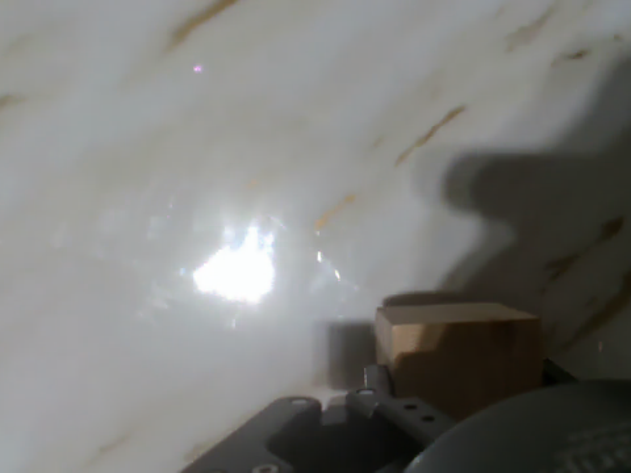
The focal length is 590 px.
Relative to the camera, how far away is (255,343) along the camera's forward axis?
10.05 inches

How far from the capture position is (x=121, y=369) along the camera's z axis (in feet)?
0.846

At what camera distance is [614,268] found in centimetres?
24.7

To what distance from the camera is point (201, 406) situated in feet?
0.843

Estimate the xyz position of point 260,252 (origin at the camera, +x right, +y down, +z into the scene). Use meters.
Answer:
(-0.023, 0.007, 0.254)

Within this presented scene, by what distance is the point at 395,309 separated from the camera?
0.207 meters

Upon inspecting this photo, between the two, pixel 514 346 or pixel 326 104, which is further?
pixel 326 104

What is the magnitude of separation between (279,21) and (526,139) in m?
0.115

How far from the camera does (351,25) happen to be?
0.250 meters

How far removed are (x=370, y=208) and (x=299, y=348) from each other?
67 mm

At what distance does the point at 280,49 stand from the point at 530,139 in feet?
0.368

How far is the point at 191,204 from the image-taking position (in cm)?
25.5

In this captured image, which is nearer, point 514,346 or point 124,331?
point 514,346

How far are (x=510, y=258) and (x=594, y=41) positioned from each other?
0.098m

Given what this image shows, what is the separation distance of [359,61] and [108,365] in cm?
16.6

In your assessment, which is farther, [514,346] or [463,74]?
[463,74]

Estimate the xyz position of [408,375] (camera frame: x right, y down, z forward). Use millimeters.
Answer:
(26, 40, 168)

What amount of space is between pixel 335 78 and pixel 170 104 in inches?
2.75

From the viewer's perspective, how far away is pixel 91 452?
260mm

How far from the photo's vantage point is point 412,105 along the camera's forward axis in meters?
0.249

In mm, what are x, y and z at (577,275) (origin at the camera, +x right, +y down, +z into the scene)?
(112, 17, 248)
